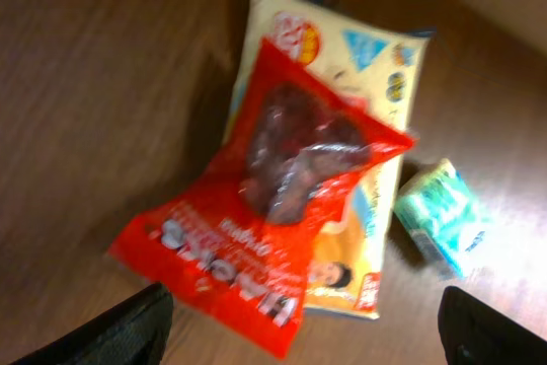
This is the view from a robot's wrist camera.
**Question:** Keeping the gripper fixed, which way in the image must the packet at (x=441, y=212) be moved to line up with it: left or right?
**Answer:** Left

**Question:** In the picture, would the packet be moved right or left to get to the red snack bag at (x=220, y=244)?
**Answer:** Left

